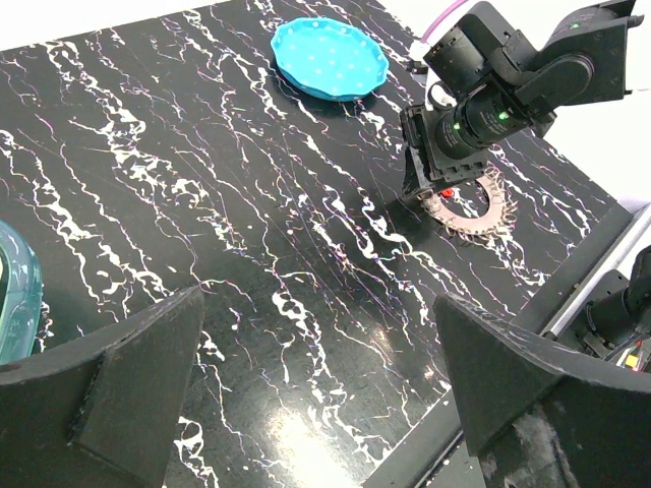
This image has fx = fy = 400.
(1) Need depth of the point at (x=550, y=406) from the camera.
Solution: 6.9 cm
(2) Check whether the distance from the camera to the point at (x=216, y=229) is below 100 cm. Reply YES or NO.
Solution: YES
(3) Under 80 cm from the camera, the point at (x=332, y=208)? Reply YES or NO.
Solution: YES
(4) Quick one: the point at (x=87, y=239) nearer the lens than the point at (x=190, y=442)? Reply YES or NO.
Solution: NO
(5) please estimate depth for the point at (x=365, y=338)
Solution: 44.1 cm
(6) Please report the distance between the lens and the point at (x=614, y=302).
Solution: 47.6 cm
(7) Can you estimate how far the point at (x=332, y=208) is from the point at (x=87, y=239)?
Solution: 28.5 cm
